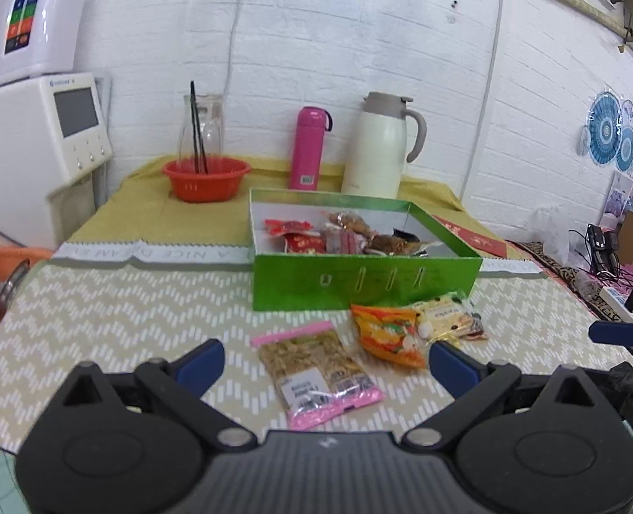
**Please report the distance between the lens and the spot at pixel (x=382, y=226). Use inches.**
Roughly 21.9 in from the viewpoint.

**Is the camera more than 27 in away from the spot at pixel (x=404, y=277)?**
No.

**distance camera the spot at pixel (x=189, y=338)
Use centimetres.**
The spot at pixel (x=189, y=338) sits about 28.5 cm away.

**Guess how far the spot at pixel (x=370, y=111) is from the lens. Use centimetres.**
Somewhere near 64.6 cm.

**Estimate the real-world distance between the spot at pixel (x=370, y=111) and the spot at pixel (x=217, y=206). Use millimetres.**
I get 379 mm.

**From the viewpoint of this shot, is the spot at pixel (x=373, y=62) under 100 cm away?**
Yes.

